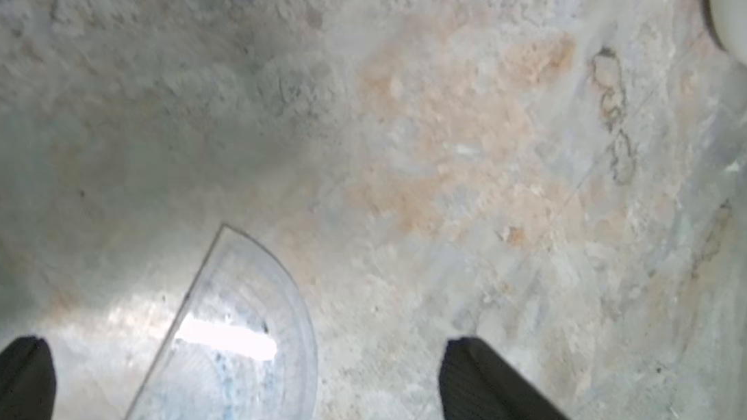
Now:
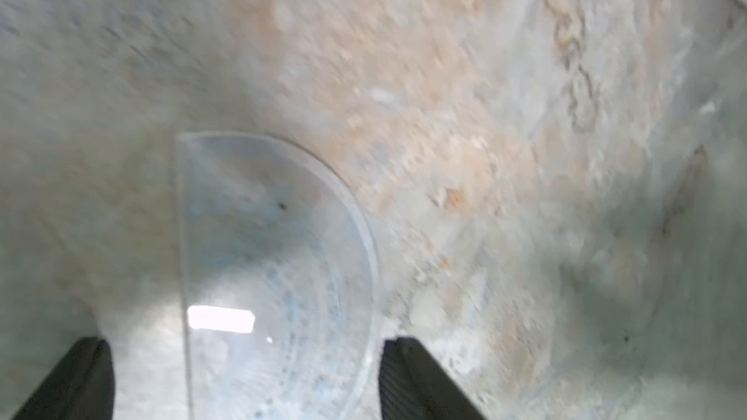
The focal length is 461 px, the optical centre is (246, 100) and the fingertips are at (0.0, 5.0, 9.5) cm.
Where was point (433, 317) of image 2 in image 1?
[495, 334]
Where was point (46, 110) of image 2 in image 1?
[235, 154]
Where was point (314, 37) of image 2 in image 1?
[417, 104]
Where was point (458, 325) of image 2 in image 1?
[514, 343]
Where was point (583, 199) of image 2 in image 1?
[621, 242]
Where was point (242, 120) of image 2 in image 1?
[363, 165]
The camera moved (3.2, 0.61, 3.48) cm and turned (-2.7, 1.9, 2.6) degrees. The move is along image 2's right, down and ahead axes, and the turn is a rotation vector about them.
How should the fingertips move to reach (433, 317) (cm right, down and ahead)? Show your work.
In image 1: (495, 334)
Lens distortion: small
With the camera's turn undone = (495, 334) rotated by (2.7, -1.9, -2.6) degrees = (480, 293)
Shift in x = 480 - 433 = 47 px
Pixels from centre = 480 - 246 = 234 px
Depth = (focal length × move right - pixels from centre × move ahead) / shift = (461 × 3.2 - 234 × 3.48) / 47 = (1475.2 - 814.32) / 47 = 660.88 / 47 = 14.1 cm
Right of the camera ≈ 5.8 cm
Down from the camera ≈ 6.2 cm
Offset = (right, down, depth) - fingertips = (5.8, 6.2, 14.1) - (0.0, 5.0, 9.5) = (5.8, 1.2, 4.6) cm
Between the fingers? no
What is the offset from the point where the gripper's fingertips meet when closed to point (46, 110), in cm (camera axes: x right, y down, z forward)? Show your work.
In image 1: (235, 154)
Lens distortion: small
With the camera's turn undone = (235, 154) rotated by (2.7, -1.9, -2.6) degrees = (222, 133)
Shift in x = 222 - 46 = 176 px
Pixels from centre = 222 - 246 = -24 px
Depth = (focal length × move right - pixels from centre × move ahead) / shift = (461 × 3.2 - (-24) × 3.48) / 176 = (1475.2 - (-83.52)) / 176 = 1558.72 / 176 = 8.9 cm
Right of the camera = (x - centre x) × depth / focal length = (46 - 246) × 8.9 / 461 = -3.9 cm
Down from the camera = (y - centre y) × depth / focal length = (110 - 100) × 8.9 / 461 = 0.2 cm
Offset = (right, down, depth) - fingertips = (-3.9, 0.2, 8.9) - (0.0, 5.0, 9.5) = (-3.9, -4.8, -0.6) cm
Between the fingers? no
